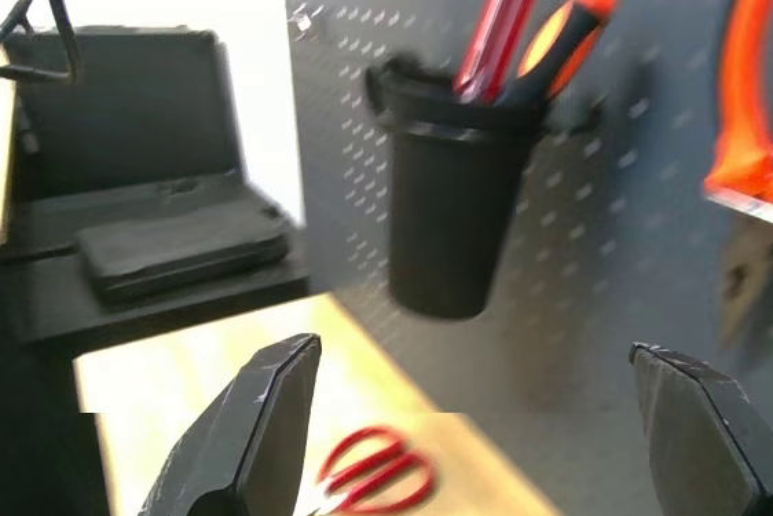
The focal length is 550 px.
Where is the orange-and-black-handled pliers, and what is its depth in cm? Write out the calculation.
Position in the image: (564, 41)
Endpoints: (536, 36), (579, 66)
Apparent size = √((579 − 536)² + (66 − 36)²) = 52 px
Actual size ≈ 2.3 cm
Distance from the camera = focal length × actual size / apparent size = 550 × 2.3 / 52 = 24.3 cm
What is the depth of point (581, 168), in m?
0.303
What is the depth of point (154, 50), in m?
1.265
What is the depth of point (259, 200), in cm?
118.3
